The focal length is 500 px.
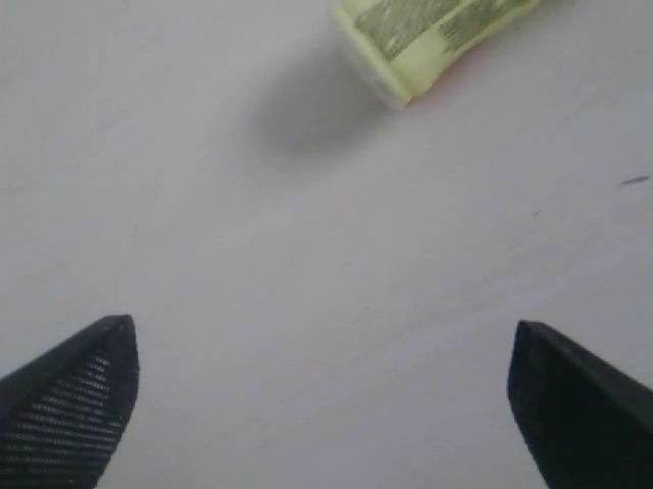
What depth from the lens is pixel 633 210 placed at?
0.867 ft

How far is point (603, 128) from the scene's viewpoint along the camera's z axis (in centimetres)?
26.2

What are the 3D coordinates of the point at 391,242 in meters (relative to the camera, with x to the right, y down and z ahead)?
(0.040, 0.013, 0.303)

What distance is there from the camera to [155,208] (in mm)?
346

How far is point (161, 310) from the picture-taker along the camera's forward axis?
14.11 inches

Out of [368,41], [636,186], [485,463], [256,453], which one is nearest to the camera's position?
[368,41]

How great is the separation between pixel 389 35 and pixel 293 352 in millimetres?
209

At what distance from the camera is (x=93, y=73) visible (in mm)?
343

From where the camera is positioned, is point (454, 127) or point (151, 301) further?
point (151, 301)

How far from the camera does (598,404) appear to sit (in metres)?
0.087

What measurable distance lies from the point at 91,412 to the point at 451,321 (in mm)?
237

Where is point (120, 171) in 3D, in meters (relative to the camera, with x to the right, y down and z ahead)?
(-0.141, -0.035, 0.349)

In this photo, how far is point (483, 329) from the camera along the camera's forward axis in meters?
0.296

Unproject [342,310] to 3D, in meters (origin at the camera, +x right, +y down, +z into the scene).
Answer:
(0.011, 0.056, 0.319)

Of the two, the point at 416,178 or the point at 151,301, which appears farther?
the point at 151,301

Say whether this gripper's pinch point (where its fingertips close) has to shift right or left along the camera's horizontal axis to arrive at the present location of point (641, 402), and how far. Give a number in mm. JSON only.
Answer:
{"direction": "right", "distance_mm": 50}

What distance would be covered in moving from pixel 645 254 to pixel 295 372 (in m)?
0.217

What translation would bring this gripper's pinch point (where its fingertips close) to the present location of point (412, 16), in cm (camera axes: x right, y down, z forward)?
(3.7, -12.2, 10.3)

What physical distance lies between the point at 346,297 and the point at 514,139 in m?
0.136

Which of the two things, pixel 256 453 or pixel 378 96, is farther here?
pixel 256 453

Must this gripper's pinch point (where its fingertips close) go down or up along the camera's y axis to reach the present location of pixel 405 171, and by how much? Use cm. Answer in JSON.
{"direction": "up", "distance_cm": 6.1}

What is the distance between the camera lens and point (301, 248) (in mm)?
320

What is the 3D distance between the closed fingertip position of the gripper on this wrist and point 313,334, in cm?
21.3

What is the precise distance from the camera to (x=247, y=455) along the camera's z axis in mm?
359

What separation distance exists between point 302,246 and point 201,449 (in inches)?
6.92

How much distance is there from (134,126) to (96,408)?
274mm

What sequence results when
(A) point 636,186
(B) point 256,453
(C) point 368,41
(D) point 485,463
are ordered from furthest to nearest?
(B) point 256,453, (D) point 485,463, (A) point 636,186, (C) point 368,41
